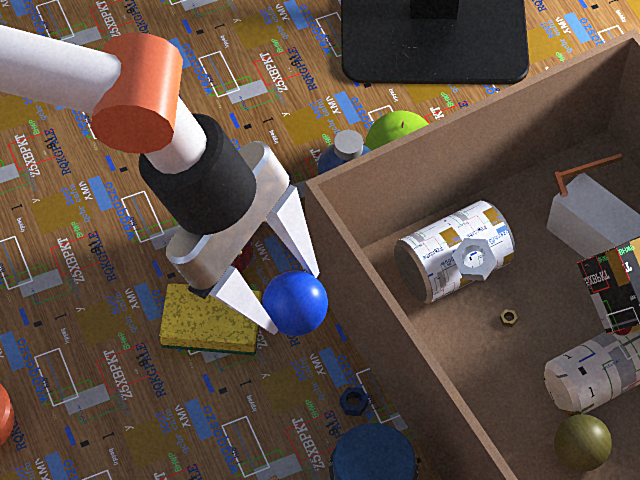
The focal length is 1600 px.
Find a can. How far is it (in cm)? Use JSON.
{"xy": [438, 245], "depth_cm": 166.4}
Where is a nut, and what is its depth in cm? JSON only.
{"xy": [356, 394], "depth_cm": 165.0}
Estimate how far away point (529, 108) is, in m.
1.697
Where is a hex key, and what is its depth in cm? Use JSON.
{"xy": [567, 174], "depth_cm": 171.9}
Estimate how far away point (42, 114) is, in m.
1.842
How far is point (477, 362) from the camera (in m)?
1.676
